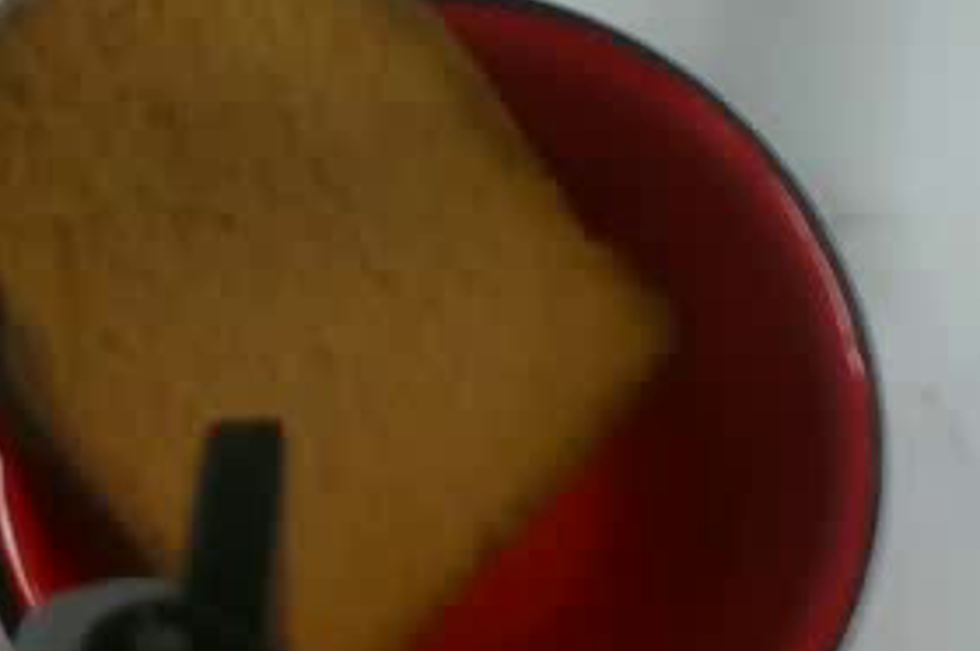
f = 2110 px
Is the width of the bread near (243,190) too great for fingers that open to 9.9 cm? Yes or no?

yes

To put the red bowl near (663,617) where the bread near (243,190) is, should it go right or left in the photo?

left

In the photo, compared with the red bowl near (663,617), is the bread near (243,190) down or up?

up

